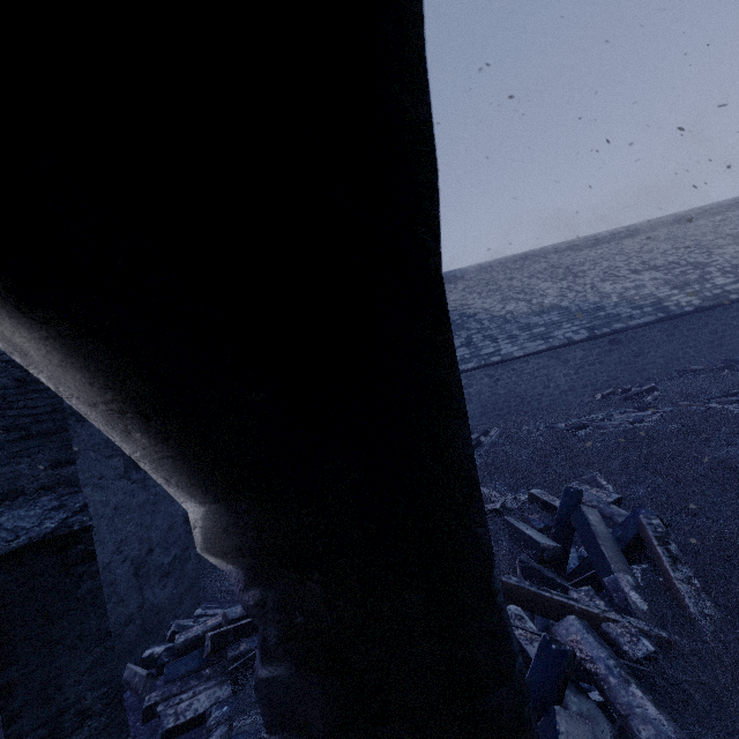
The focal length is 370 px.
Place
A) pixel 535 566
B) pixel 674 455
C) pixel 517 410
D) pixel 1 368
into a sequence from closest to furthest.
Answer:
pixel 1 368 → pixel 535 566 → pixel 674 455 → pixel 517 410

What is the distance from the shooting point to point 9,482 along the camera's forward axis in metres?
2.71

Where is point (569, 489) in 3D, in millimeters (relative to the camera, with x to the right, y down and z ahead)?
(2561, 1527, 4723)

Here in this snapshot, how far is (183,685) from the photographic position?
12.4ft

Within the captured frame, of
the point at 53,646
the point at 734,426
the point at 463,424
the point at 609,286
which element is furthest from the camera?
the point at 609,286

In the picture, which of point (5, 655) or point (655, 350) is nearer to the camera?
point (5, 655)

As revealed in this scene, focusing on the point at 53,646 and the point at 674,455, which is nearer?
the point at 53,646

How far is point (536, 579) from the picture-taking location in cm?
384

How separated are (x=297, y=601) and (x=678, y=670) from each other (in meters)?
2.59

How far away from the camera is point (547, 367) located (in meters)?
15.9

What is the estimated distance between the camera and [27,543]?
251 centimetres

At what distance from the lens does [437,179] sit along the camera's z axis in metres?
0.60

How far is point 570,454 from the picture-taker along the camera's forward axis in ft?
26.2

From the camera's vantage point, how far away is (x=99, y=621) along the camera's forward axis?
2.73 metres

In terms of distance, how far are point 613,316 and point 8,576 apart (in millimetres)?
19608

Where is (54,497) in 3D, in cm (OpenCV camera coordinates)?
(-242, 98, 284)

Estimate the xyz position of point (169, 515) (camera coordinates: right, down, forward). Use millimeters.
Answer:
(-3135, 2285, 5781)

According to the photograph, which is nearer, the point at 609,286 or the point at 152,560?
the point at 152,560

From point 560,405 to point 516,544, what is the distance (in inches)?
461

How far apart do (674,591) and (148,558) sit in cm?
594

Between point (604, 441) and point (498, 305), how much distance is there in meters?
11.9

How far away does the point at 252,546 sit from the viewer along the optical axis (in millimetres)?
1135

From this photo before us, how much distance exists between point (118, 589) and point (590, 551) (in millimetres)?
5402
